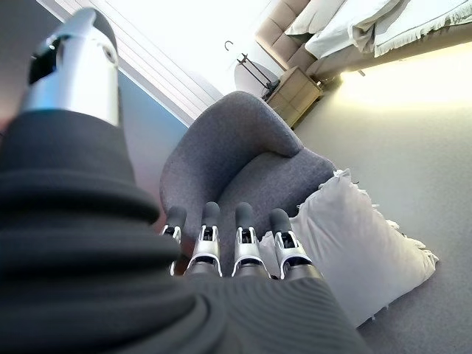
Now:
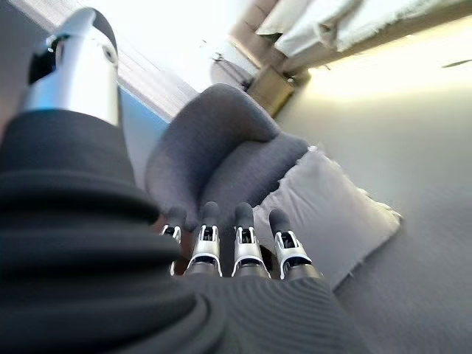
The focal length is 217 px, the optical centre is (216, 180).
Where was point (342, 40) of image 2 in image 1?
[380, 44]
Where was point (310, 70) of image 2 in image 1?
[341, 74]
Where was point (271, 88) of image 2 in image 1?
[298, 91]
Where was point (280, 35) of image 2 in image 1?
[311, 35]
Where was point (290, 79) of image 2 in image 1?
[319, 82]
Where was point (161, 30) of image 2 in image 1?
[186, 31]
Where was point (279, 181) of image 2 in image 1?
[299, 206]
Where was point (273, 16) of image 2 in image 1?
[303, 16]
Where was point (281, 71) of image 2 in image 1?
[309, 73]
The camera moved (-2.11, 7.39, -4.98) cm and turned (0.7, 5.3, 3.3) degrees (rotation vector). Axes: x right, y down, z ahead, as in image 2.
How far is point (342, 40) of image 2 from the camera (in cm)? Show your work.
Same point in image 1: (380, 44)
Lens distortion: small
Corrected for the turn = (380, 44) rotated by (-0.7, -5.3, -3.3) degrees = (342, 48)
Disparity in y = 48 - 40 = 8 px, too small to triangulate
Depth ≈ 127.3 cm
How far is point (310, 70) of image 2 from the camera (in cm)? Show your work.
Same point in image 1: (341, 74)
Lens distortion: small
Corrected for the turn = (341, 74) rotated by (-0.7, -5.3, -3.3) degrees = (309, 76)
Disparity in y = 76 - 70 = 6 px, too small to triangulate
Depth ≈ 184.9 cm
